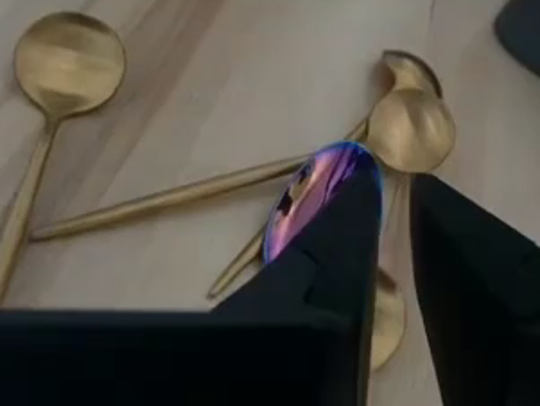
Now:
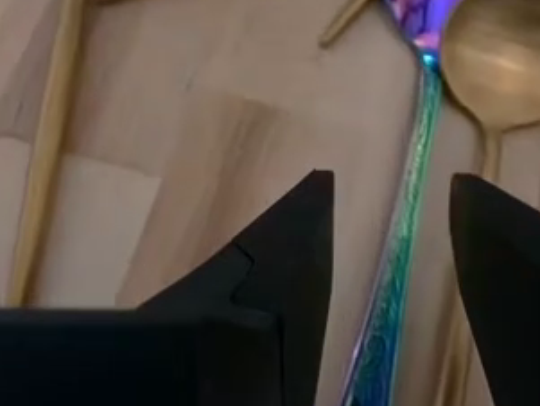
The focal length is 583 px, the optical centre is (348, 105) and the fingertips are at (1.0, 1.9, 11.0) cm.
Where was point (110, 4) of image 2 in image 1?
[39, 242]
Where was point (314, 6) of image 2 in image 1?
[208, 261]
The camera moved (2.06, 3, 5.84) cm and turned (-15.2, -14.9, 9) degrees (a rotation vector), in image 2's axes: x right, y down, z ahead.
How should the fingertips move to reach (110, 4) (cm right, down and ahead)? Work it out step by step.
Same point in image 1: (39, 242)
Lens distortion: small
Without the rotation = (39, 242) rotated by (15.2, 14.9, -9) degrees = (230, 109)
Disparity in x = 230 - 110 = 120 px
Pixels from centre = 230 - 348 = -118 px
Depth = (focal length · move right - pixels from centre · move ahead) / disparity = (583 · 2.06 - (-118) · 5.84) / 120 = (1200.98 - (-689.12)) / 120 = 1890.1 / 120 = 15.8 cm
Right of the camera = (x - centre x) · depth / focal length = (110 - 348) · 15.8 / 583 = -6.5 cm
Down from the camera = (y - centre y) · depth / focal length = (4 - 105) · 15.8 / 583 = -2.7 cm
Offset = (right, down, depth) - fingertips = (-6.5, -2.7, 15.8) - (1.0, 1.9, 11.0) = (-7.5, -4.6, 4.8) cm
Between the fingers? no
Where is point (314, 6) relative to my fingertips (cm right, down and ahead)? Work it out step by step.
Same point in image 1: (208, 261)
Lens distortion: small
Without the rotation = (208, 261) rotated by (15.2, 14.9, -9) degrees = (377, 108)
Disparity in y = 108 - 6 = 102 px
Pixels from centre = 108 - 105 = 3 px
Depth = (focal length · move down - pixels from centre · move ahead) / disparity = (583 · 3 - 3 · 5.84) / 102 = (1749 - 17.52) / 102 = 1731.48 / 102 = 17.0 cm
Right of the camera = (x - centre x) · depth / focal length = (314 - 348) · 17.0 / 583 = -1.0 cm
Down from the camera = (y - centre y) · depth / focal length = (6 - 105) · 17.0 / 583 = -2.9 cm
Offset = (right, down, depth) - fingertips = (-1.0, -2.9, 17.0) - (1.0, 1.9, 11.0) = (-2.0, -4.8, 6.0) cm
Between the fingers? no
